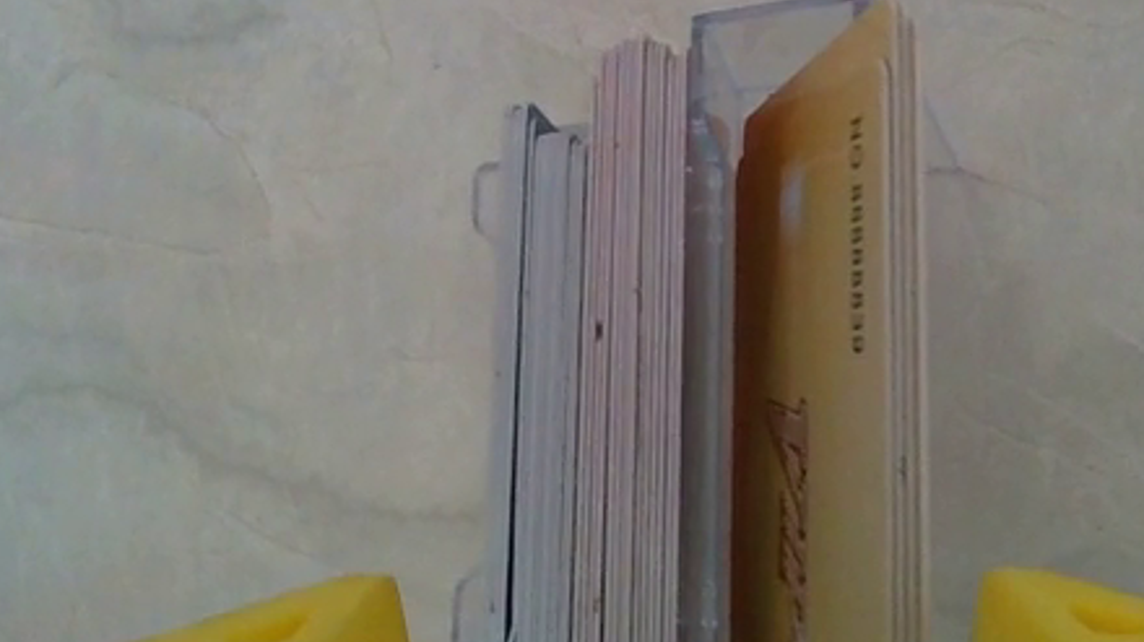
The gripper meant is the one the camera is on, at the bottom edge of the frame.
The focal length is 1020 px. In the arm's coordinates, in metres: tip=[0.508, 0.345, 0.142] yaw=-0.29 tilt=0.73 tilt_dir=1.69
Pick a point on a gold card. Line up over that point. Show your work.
Gold card: at (833, 539)
Spot straight below the gripper: (771, 586)
Error right in the picture ≈ 0.009 m
Error up in the picture ≈ 0.006 m
Picture right, in the arm's axes = (cos(yaw), sin(yaw)) = (cos(-0.29), sin(-0.29)) = (0.958, -0.286)
Picture up, in the arm's axes = (-sin(yaw), cos(yaw)) = (0.286, 0.958)
Move = error right · picture right + error up · picture up = 0.009 · (0.958, -0.286) + 0.006 · (0.286, 0.958) = (0.010, 0.003) m
Goal = tip + move = (0.508, 0.345) + (0.010, 0.003) = (0.518, 0.348) m
Length of the move = √(0.010² + 0.003²) = 0.010 m
Already lined up (within 0.02 m)? 0.010 < 0.02, so yes
